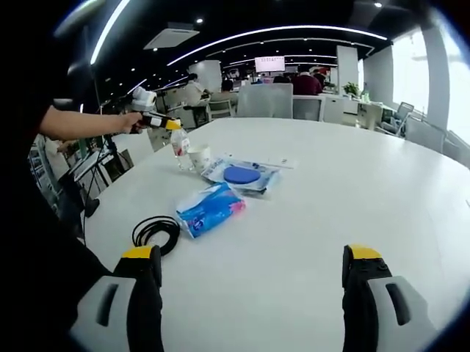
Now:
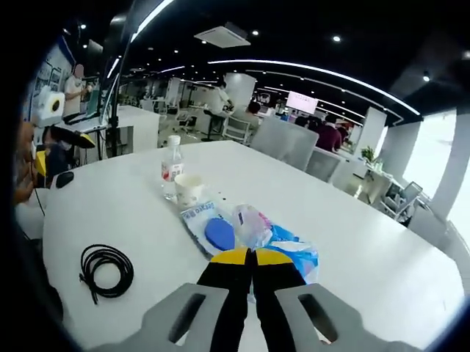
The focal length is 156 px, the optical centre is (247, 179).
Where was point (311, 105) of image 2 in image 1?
[280, 63]
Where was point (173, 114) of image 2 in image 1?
hidden
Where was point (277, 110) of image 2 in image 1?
[251, 80]
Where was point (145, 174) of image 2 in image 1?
[159, 167]
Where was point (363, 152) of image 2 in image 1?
[346, 89]
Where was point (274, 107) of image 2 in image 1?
[247, 78]
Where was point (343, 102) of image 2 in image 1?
[310, 50]
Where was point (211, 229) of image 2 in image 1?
[228, 175]
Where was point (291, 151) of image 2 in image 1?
[275, 107]
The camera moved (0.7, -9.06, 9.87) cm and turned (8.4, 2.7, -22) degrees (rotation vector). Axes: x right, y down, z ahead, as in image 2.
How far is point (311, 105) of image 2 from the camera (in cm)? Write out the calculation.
Match in image 1: (280, 63)
Lens distortion: too large to triangulate
Depth by eye ≈ 274.3 cm
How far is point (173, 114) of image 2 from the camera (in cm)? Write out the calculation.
Match in image 1: hidden, so can't triangulate
Depth by eye ≈ 436.9 cm
